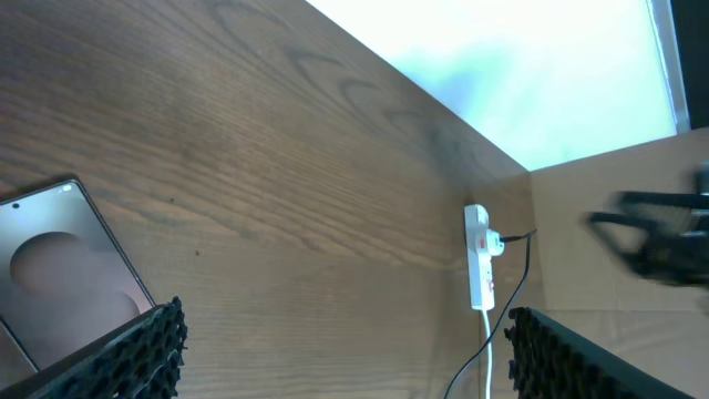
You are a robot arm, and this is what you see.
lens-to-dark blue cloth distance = not visible
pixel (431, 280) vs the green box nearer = not in the image
